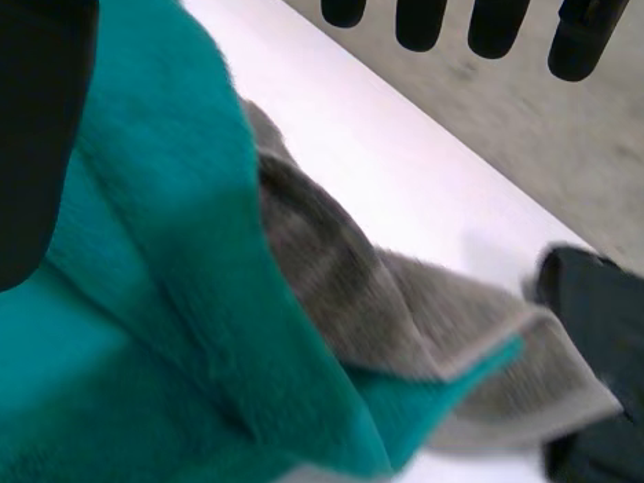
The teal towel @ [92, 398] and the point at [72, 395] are 0.3 in apart.
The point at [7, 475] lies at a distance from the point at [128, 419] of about 1.6 in.
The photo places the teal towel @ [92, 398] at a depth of 7.8 in.
